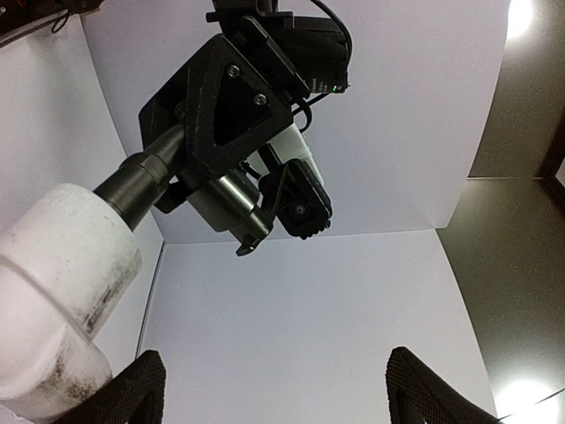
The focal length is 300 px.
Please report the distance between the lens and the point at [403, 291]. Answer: 32.2 inches
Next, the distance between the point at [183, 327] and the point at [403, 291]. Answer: 25.1 inches
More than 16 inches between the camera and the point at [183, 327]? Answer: yep
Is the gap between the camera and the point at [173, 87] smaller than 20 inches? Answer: yep
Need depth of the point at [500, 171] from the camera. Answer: 47.4 inches
